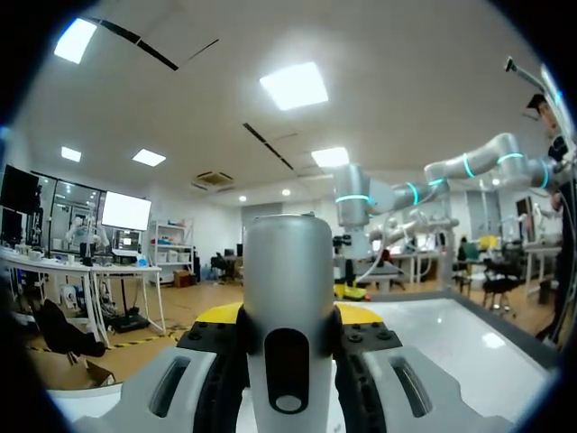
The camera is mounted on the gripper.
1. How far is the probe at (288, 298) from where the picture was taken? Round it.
8 centimeters
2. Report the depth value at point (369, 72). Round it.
139 centimeters
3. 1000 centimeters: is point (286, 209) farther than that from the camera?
no
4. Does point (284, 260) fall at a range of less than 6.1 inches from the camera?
yes
